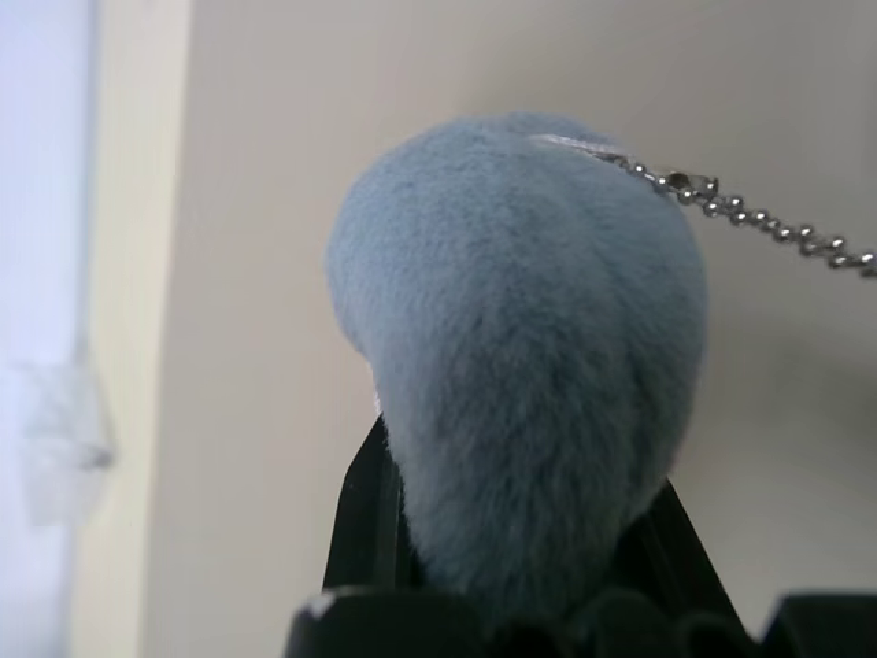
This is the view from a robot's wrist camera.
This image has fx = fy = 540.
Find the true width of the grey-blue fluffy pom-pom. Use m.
0.042 meters.
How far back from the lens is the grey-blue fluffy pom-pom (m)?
0.056 meters.
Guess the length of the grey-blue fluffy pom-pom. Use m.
0.060 meters.
